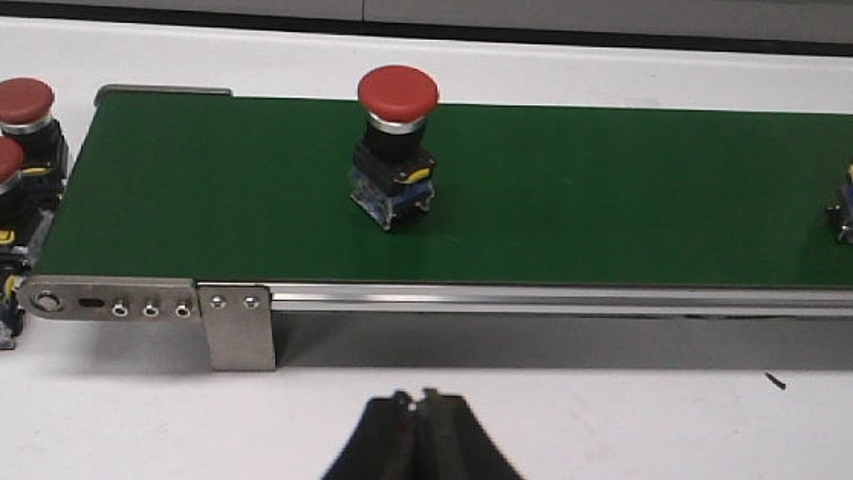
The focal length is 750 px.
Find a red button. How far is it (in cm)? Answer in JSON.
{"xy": [401, 94], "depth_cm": 34.7}
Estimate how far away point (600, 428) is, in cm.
39.5
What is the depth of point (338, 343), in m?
0.42
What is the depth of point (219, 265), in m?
0.36
